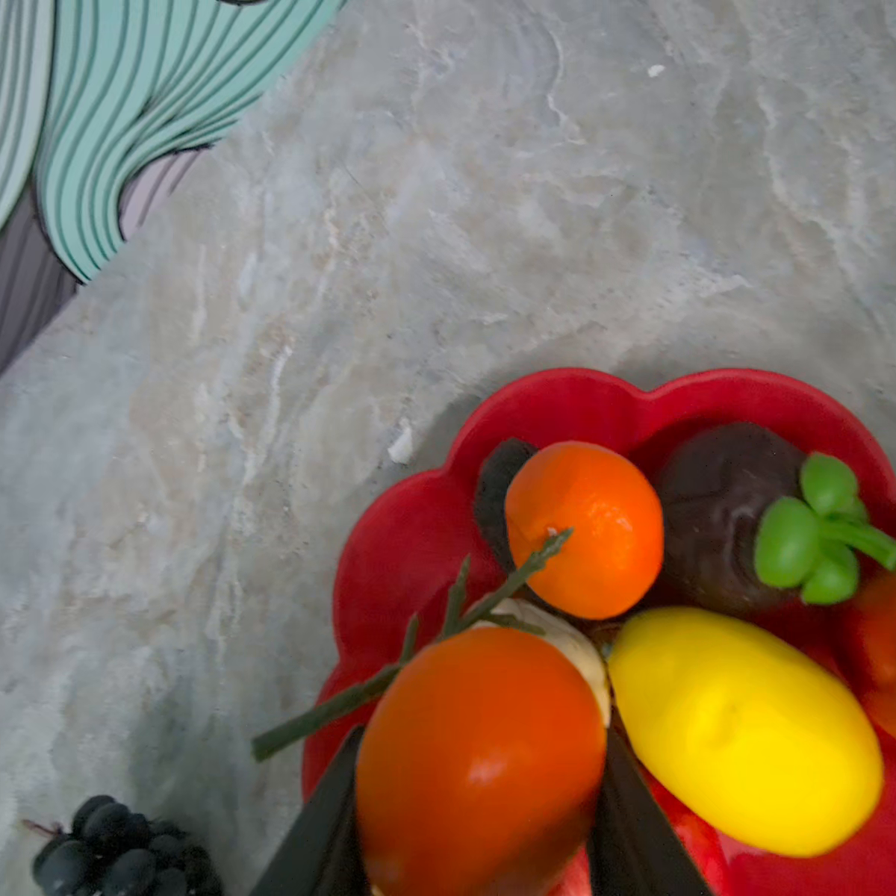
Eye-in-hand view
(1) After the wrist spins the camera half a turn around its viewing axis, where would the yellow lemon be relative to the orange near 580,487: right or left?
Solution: left
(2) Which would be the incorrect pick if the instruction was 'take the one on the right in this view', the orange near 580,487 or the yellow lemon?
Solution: the orange
